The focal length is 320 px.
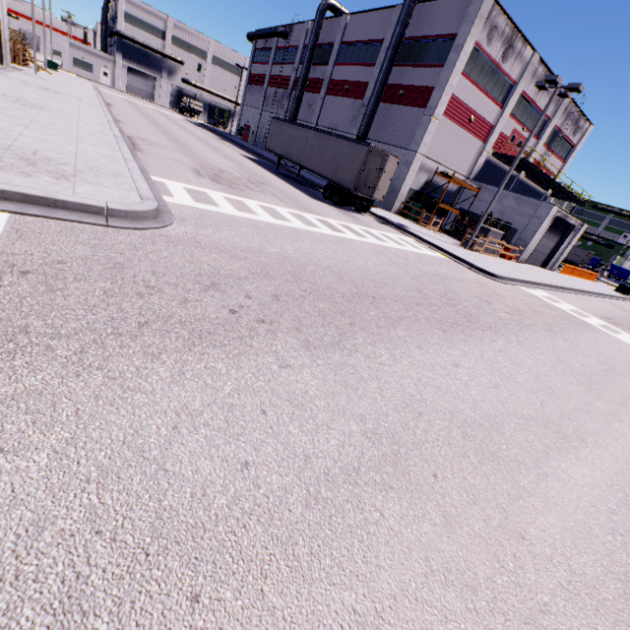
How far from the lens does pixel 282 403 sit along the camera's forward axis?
361 cm

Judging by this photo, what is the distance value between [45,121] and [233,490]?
15248 millimetres

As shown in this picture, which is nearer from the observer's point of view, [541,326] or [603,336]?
[541,326]

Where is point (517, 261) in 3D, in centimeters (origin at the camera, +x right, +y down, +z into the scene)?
(1695, -449, 2639)

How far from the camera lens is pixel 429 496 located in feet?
10.4

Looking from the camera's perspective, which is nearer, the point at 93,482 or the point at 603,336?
the point at 93,482

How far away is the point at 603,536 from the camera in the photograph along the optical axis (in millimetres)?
3496

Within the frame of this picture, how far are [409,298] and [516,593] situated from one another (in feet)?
21.9

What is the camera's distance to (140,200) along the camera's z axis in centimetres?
732

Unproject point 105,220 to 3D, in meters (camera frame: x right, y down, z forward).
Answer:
(-4.12, -1.87, 6.21)

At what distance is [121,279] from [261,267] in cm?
290

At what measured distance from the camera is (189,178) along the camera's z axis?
1258 centimetres

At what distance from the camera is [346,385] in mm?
4301

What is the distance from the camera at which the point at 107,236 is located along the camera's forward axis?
5750mm

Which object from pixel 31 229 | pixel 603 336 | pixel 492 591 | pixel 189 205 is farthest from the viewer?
pixel 603 336

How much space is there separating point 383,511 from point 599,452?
4.51 meters

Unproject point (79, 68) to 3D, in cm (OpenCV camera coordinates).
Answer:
(-4371, -4572, 5841)

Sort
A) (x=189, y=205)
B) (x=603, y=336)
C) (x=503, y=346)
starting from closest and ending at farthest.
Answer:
1. (x=503, y=346)
2. (x=189, y=205)
3. (x=603, y=336)

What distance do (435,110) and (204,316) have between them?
87.7ft

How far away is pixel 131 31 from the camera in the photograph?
194 ft

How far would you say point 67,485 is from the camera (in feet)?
7.26

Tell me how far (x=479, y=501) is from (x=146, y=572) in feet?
10.3

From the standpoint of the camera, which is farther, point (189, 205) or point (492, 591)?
point (189, 205)
